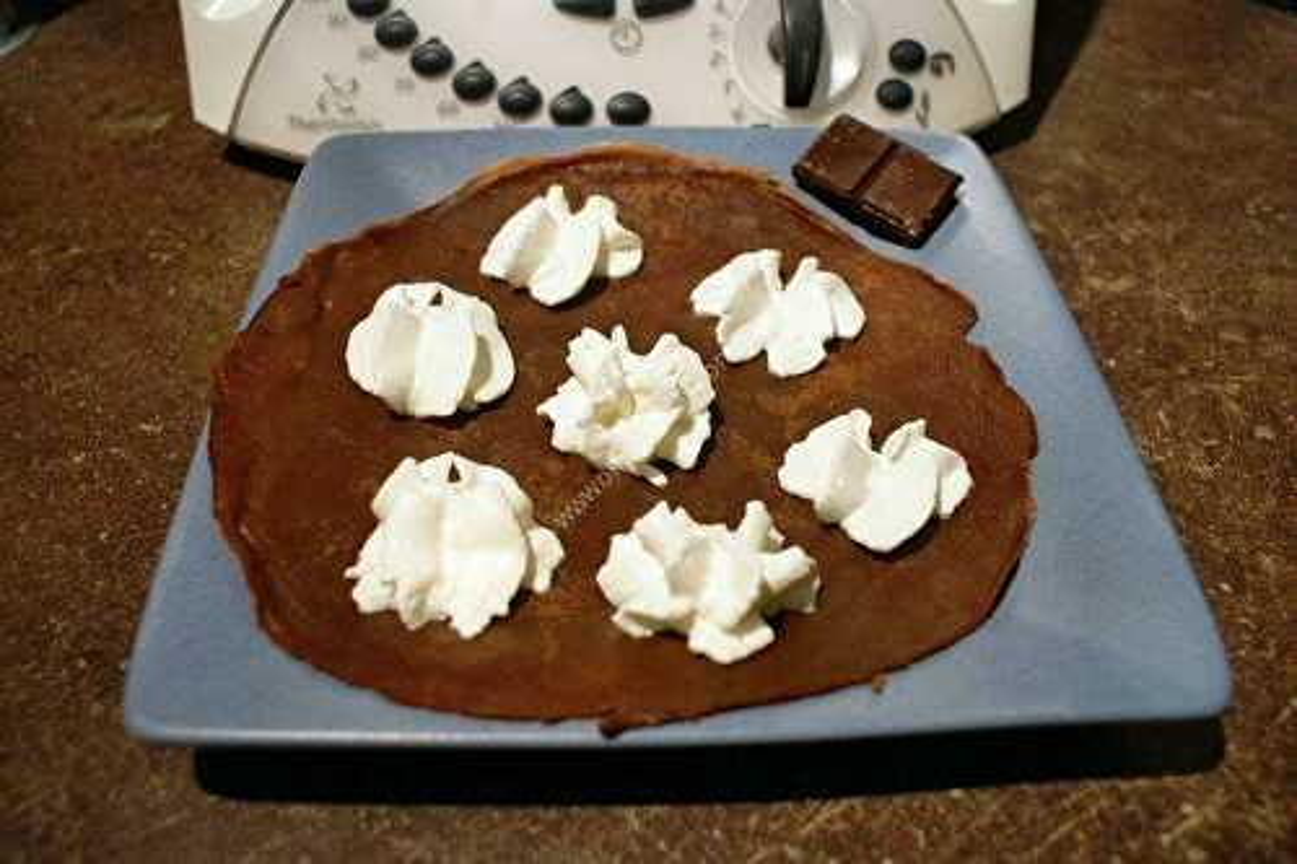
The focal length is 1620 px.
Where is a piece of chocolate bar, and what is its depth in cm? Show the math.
Location: (878, 180)
Edge pixels: (808, 149), (945, 214)
Span in pixels = √((945 - 808)² + (214 - 149)²) = 152 px
Physical span ≈ 4.9 cm
Distance = focal length · physical span / span in pixels = 1620 · 4.9 / 152 = 52.2 cm
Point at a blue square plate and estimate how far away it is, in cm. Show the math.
Location: (1005, 675)
Edge pixels: (172, 528), (1160, 512)
Span in pixels = √((1160 - 172)² + (528 - 512)²) = 988 px
Physical span ≈ 25.7 cm
Distance = focal length · physical span / span in pixels = 1620 · 25.7 / 988 = 42.1 cm
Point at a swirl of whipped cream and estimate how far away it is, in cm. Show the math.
Location: (706, 579)
Edge pixels: (600, 572), (818, 587)
Span in pixels = √((818 - 600)² + (587 - 572)²) = 219 px
Physical span ≈ 5.6 cm
Distance = focal length · physical span / span in pixels = 1620 · 5.6 / 219 = 41.4 cm
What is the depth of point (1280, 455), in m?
0.481
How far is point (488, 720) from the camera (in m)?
0.398
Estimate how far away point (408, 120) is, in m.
0.553
